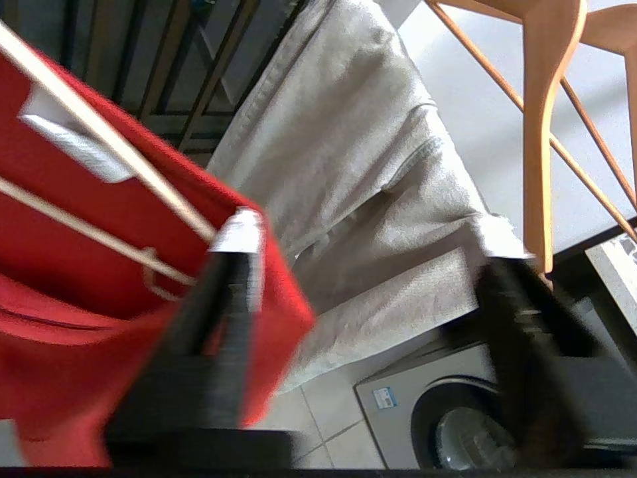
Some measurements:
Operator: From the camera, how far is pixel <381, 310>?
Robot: About 407 millimeters
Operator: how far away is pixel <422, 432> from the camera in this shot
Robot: About 1155 millimeters
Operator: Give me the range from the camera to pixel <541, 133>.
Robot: About 303 millimeters
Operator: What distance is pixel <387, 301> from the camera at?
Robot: About 403 millimeters
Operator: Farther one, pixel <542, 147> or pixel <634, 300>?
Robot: Pixel <634, 300>
